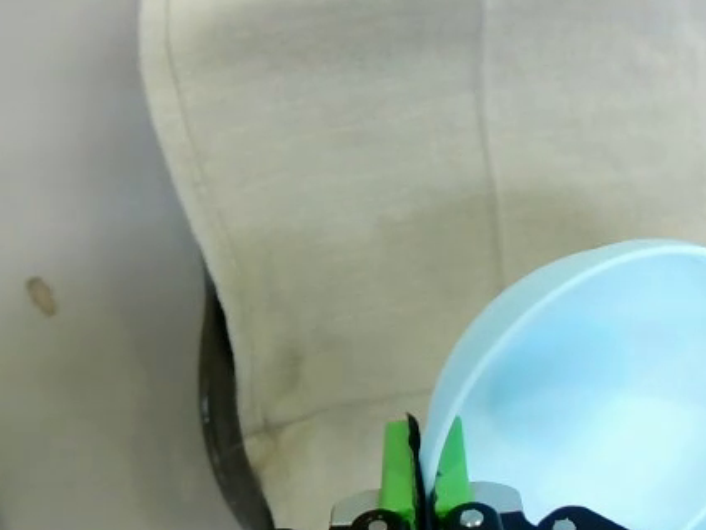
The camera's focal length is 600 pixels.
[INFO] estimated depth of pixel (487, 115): 193 mm.
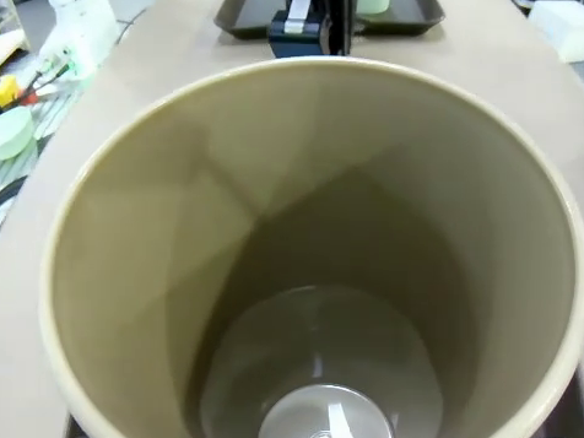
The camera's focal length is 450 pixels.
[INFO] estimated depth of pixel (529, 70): 433 mm.
